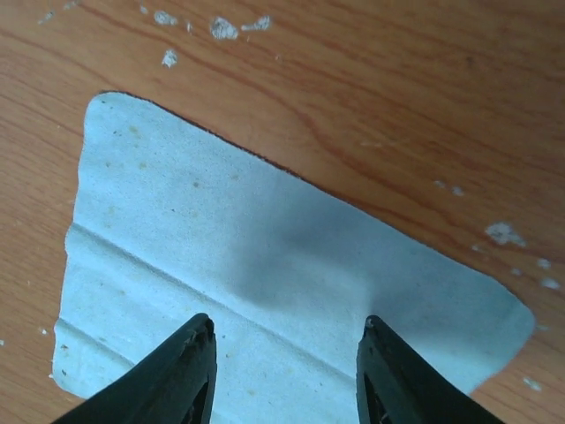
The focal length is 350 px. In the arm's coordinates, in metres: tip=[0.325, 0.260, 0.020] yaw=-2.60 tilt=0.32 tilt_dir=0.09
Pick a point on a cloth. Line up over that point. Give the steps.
Cloth: at (265, 256)
Spot straight below the gripper: (296, 307)
Offset right in the image: about -0.010 m
Offset up in the image: about 0.016 m
Image right, in the arm's axes = (cos(yaw), sin(yaw)) = (cos(-2.60), sin(-2.60)) = (-0.857, -0.516)
Image up, in the arm's axes = (-sin(yaw), cos(yaw)) = (0.516, -0.857)
Move = offset right * image right + offset up * image up = -0.010 * (-0.857, -0.516) + 0.016 * (0.516, -0.857) = (0.017, -0.009) m
New position = tip + move = (0.325, 0.260) + (0.017, -0.009) = (0.342, 0.251) m
Length of the move = sqrt(0.017^2 + (-0.009)^2) = 0.019 m
Lined up already (within 0.02 m)? 0.019 < 0.02, so yes
